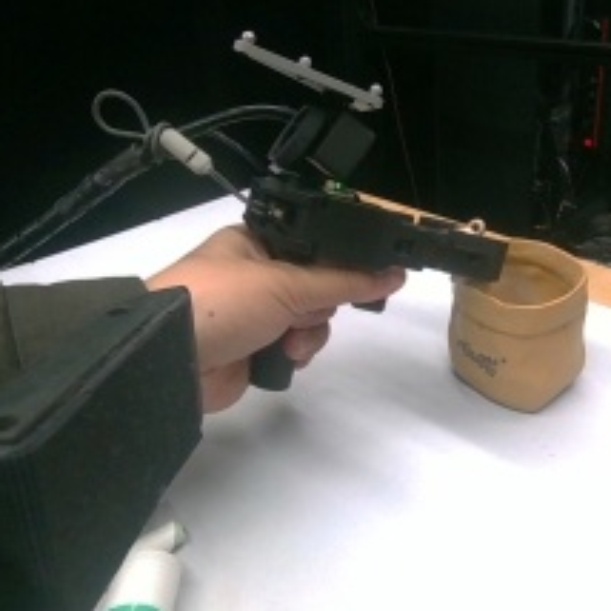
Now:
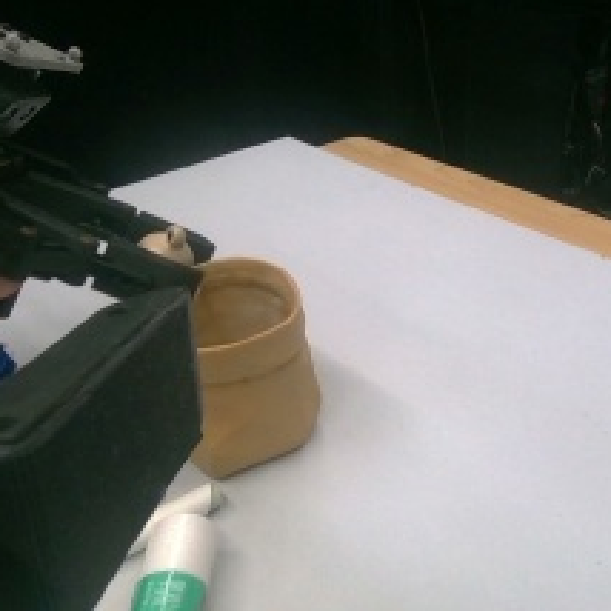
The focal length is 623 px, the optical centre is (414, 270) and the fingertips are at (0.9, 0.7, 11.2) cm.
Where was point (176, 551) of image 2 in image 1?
[140, 586]
